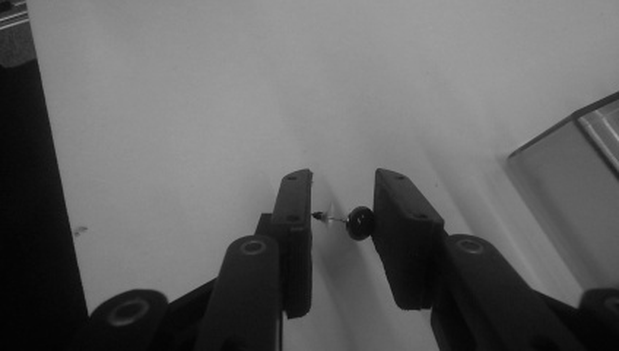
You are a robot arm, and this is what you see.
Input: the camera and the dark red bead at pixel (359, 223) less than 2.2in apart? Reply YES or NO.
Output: NO
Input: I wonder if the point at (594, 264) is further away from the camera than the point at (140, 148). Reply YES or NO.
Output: NO
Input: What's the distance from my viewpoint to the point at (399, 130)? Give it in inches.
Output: Roughly 5.5in.
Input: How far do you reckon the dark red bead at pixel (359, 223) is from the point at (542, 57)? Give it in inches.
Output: Approximately 5.4in.
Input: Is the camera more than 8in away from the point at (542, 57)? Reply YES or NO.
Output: NO
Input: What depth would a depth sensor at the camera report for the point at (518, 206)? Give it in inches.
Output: Its depth is about 5.1in.
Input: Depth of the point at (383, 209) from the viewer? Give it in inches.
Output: Roughly 3.4in.
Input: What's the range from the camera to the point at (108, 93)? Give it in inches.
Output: The point at (108, 93) sits about 5.6in away.
